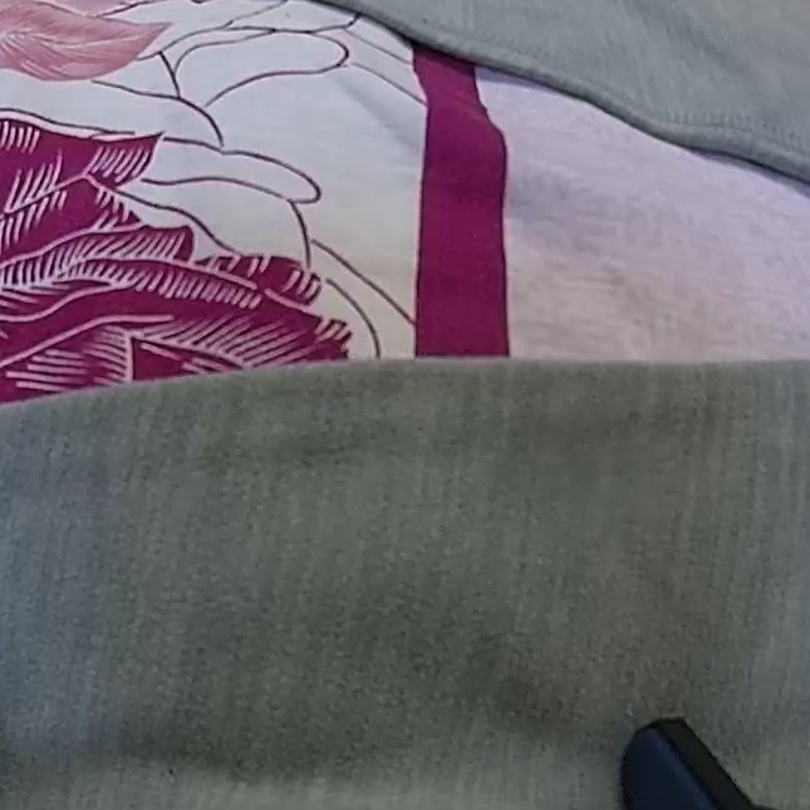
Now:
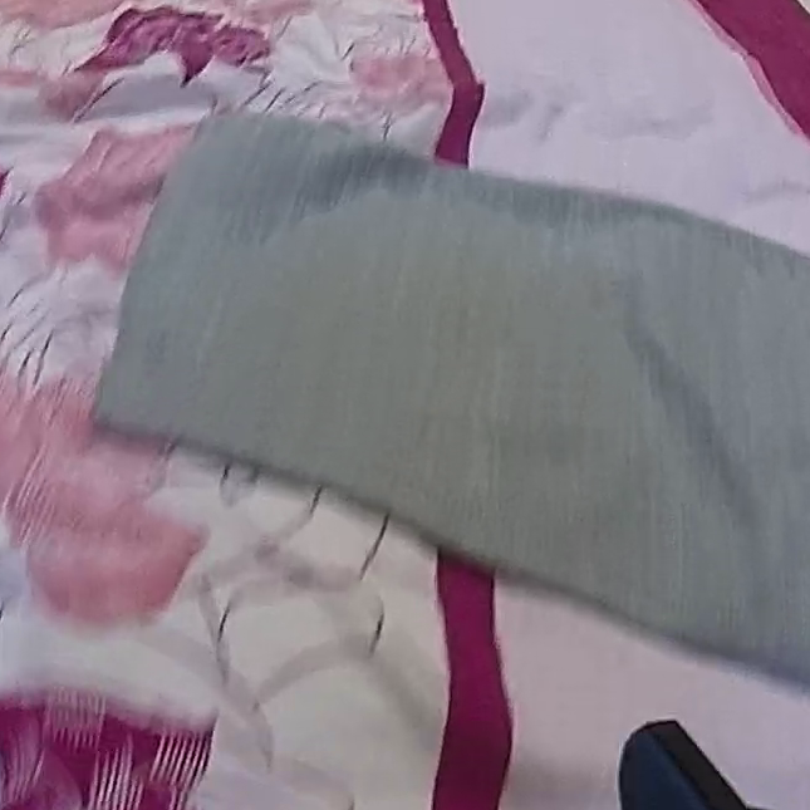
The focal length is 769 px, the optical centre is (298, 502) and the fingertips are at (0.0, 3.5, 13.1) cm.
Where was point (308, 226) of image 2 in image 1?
out of view
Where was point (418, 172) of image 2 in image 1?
out of view
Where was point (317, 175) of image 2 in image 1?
out of view
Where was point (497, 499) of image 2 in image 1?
[473, 27]
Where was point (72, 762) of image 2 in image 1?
out of view
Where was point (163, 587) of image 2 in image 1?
[123, 58]
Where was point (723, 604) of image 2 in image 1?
[729, 124]
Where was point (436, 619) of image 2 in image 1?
[411, 74]
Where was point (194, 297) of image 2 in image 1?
out of view
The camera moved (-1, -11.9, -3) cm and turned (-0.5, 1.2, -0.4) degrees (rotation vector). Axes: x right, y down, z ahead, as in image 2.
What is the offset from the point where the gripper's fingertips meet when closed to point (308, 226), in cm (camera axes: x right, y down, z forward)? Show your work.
Same point in image 1: out of view, so can't triangulate
Estimated depth ≈ 23.6 cm
Right of the camera ≈ 0.3 cm
Down from the camera ≈ -8.8 cm
From the fingertips = (right, down, depth) − fingertips = (0.3, -8.8, 23.6) − (0.0, 3.5, 13.1) = (0.3, -12.3, 10.5) cm
If I closed now, would that point be between the fingertips? no
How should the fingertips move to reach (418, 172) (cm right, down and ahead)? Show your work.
Same point in image 1: out of view, so can't triangulate
Estimated depth ≈ 25.4 cm
Right of the camera ≈ 4.3 cm
Down from the camera ≈ -11.7 cm
From the fingertips = (right, down, depth) − fingertips = (4.3, -11.7, 25.4) − (0.0, 3.5, 13.1) = (4.3, -15.2, 12.3) cm
If I closed now, would that point be between the fingertips? no
